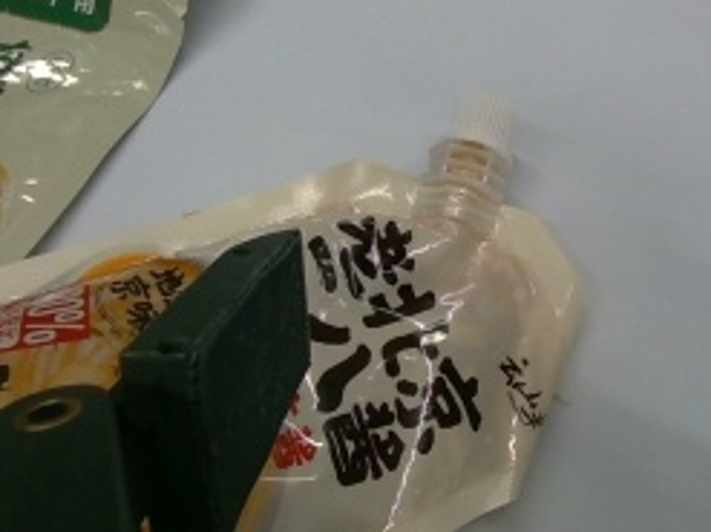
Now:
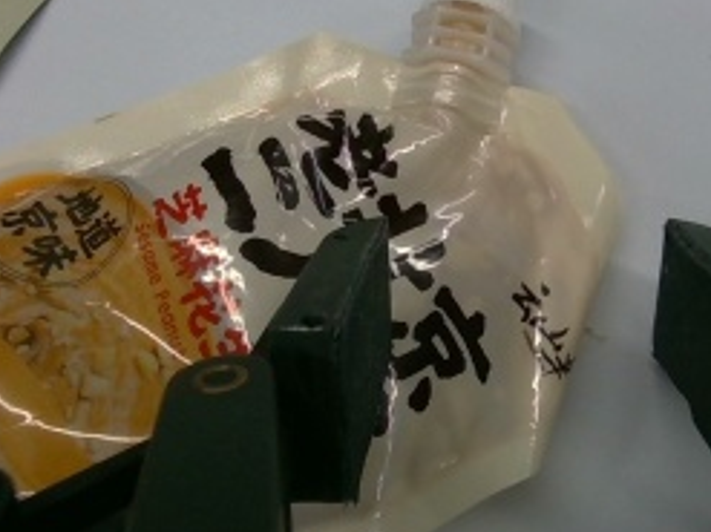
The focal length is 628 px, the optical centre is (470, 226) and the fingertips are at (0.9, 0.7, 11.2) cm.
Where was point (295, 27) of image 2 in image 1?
[338, 151]
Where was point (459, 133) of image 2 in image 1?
[462, 239]
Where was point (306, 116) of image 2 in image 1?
[345, 220]
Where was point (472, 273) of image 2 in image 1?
[469, 347]
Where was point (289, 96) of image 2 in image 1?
[332, 204]
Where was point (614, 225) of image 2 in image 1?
[579, 316]
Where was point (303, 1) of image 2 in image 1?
[345, 131]
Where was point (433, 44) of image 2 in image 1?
[445, 171]
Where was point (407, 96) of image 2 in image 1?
[423, 209]
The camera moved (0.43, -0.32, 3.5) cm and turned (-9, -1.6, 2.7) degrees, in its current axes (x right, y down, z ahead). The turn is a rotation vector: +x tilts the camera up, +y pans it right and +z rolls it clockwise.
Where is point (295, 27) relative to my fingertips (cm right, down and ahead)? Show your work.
In image 1: (338, 151)
Lens distortion: small
With the camera's turn undone = (338, 151) rotated by (9, 1.6, -2.7) degrees = (347, 55)
Parallax in x = 347 - 295 = 52 px
Pixels from centre = 347 - 470 = -123 px
Depth = (focal length * move right - pixels from centre * move ahead) / parallax = (628 * 0.43 - (-123) * 3.5) / 52 = (270.04 - (-430.5)) / 52 = 700.54 / 52 = 13.5 cm
Right of the camera = (x - centre x) * depth / focal length = (295 - 470) * 13.5 / 628 = -3.8 cm
Down from the camera = (y - centre y) * depth / focal length = (27 - 226) * 13.5 / 628 = -4.3 cm
Offset = (right, down, depth) - fingertips = (-3.8, -4.3, 13.5) - (0.9, 0.7, 11.2) = (-4.7, -5.0, 2.3) cm
Between the fingers? no
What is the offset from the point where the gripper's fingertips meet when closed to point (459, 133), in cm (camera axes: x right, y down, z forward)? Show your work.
In image 1: (462, 239)
Lens distortion: small
With the camera's turn undone = (462, 239) rotated by (9, 1.6, -2.7) degrees = (478, 140)
Parallax in x = 478 - 459 = 19 px
Pixels from centre = 478 - 470 = 8 px
Depth = (focal length * move right - pixels from centre * move ahead) / parallax = (628 * 0.43 - 8 * 3.5) / 19 = (270.04 - 28) / 19 = 242.04 / 19 = 12.7 cm
Right of the camera = (x - centre x) * depth / focal length = (459 - 470) * 12.7 / 628 = -0.2 cm
Down from the camera = (y - centre y) * depth / focal length = (133 - 226) * 12.7 / 628 = -1.9 cm
Offset = (right, down, depth) - fingertips = (-0.2, -1.9, 12.7) - (0.9, 0.7, 11.2) = (-1.1, -2.6, 1.5) cm
Between the fingers? no
